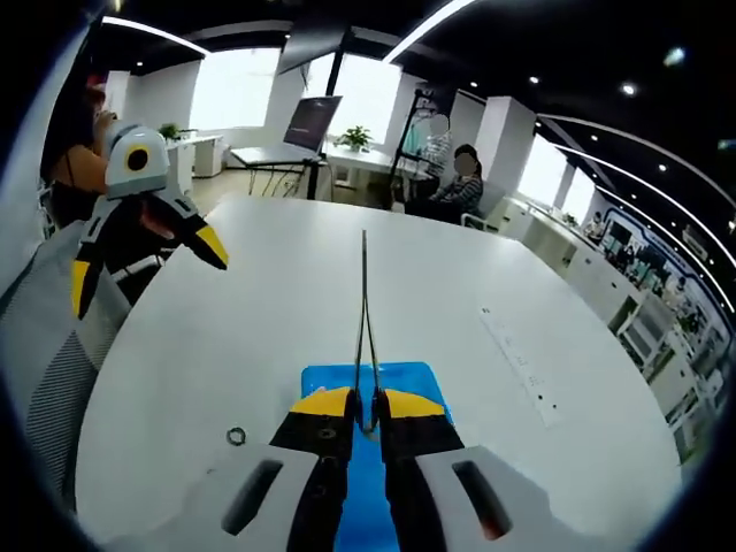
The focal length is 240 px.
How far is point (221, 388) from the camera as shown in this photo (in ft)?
0.641

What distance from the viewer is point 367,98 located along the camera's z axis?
331.7 centimetres

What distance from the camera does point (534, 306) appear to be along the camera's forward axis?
0.485 metres

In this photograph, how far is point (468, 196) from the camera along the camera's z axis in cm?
188.1

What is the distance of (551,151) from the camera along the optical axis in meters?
3.634

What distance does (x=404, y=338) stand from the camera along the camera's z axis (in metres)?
0.320

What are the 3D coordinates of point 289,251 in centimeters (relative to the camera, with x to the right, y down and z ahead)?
(-15.0, -5.6, 43.8)

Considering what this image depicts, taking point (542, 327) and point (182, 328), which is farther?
point (542, 327)

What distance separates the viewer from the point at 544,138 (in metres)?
3.470

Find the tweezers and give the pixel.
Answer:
(366,312)

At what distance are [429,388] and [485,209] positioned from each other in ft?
7.205

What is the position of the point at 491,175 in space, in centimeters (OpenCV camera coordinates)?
(203.6, -175.8, 340.8)

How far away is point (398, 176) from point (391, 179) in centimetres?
31.5

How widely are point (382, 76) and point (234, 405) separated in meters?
4.703

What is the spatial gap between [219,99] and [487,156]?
4.871 metres

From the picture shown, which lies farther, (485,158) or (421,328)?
(485,158)

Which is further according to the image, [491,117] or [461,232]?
[491,117]

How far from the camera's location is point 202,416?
0.534 ft

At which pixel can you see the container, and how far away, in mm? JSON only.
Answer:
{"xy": [428, 378], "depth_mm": 215}
